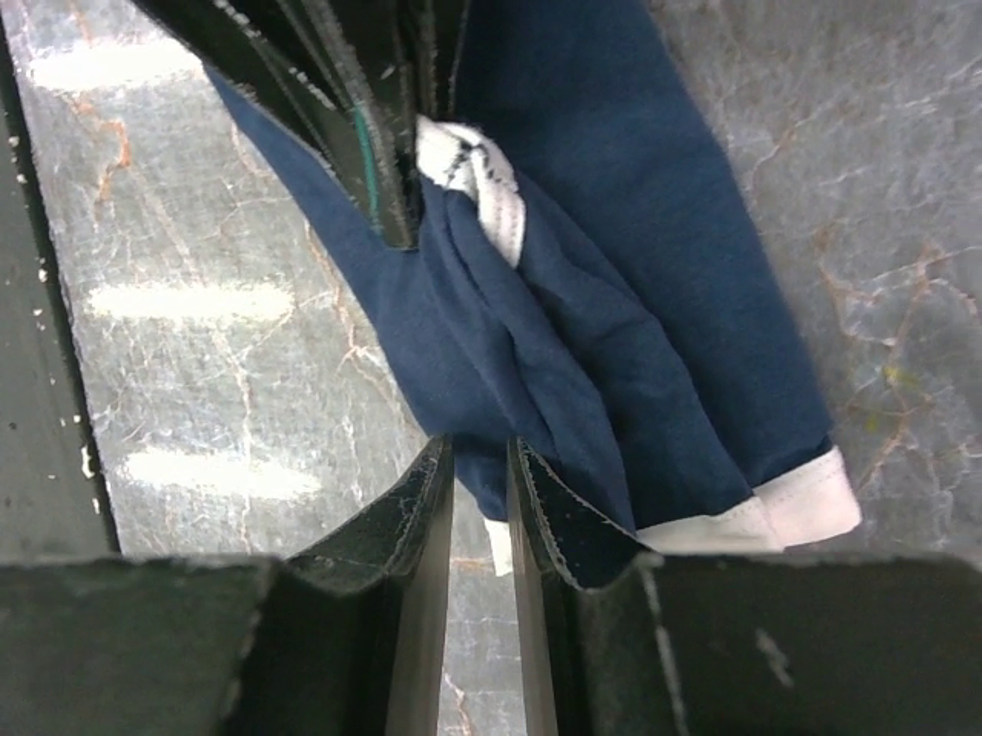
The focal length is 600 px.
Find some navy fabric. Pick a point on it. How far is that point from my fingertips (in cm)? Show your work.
Where the fingertips would meet: pixel (480, 453), depth ≈ 14.9 cm
Navy fabric: pixel (639, 351), depth ≈ 13.0 cm
Ahead = object depth - fingertip depth = 13.0 - 14.9 = -1.9 cm
Right of the fingertips ≈ 3.5 cm
Down from the fingertips ≈ -2.5 cm
Distance = √(ahead² + right² + down²) = √((-1.9)² + 3.5² + (-2.5)²) = 4.7 cm
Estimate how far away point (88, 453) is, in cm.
22.6
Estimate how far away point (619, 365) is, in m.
0.132
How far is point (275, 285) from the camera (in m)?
0.177
